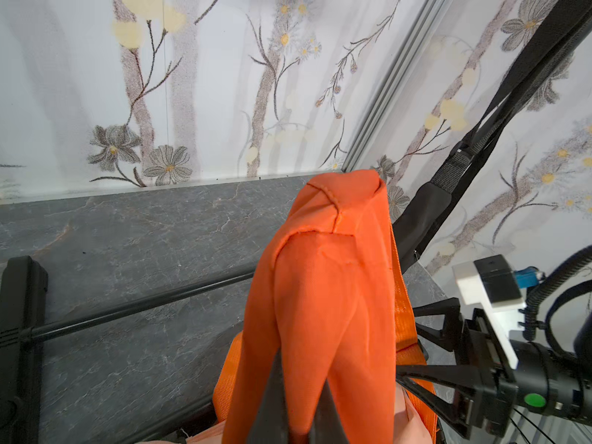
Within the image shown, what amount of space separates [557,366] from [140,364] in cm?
46.8

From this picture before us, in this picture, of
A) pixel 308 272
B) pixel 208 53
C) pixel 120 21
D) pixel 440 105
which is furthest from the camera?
pixel 440 105

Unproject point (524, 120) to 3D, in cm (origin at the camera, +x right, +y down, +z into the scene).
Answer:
(48.4, -20.1, 51.9)

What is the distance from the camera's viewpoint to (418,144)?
2.284 ft

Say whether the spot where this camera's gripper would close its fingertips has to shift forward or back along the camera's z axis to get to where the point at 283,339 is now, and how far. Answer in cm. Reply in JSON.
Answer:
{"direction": "back", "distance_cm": 1.7}

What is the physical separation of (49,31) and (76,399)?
1.517 ft

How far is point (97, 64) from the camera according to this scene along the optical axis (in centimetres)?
40.4

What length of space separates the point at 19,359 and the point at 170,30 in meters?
0.481

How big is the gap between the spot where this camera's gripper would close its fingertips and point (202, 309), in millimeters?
366

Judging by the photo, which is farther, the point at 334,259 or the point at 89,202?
the point at 89,202

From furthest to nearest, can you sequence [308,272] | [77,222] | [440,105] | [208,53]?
[440,105]
[208,53]
[77,222]
[308,272]

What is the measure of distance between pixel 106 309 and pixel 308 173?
0.591 metres

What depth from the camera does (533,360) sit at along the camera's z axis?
22.7 cm

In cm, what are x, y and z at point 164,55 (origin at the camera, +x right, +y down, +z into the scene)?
(-23.4, -27.7, 44.1)

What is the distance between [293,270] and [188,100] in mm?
535

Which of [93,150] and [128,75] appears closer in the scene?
[128,75]

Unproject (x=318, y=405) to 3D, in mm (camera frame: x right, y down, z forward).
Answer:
(6, 46, 67)

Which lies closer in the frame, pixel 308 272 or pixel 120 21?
pixel 308 272

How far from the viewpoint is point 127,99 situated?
457 mm

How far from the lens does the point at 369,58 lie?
65.1 centimetres

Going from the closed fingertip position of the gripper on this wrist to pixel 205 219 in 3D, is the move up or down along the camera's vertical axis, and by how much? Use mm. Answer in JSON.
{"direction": "up", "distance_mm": 54}

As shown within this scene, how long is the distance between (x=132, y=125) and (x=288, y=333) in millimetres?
558

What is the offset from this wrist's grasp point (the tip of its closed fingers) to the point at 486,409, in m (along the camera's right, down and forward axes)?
(0.158, 0.098, 0.111)

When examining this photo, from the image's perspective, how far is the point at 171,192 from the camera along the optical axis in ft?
1.788

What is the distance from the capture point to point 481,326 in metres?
0.252

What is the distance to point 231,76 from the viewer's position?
0.513m

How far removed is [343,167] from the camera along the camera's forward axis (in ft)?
2.955
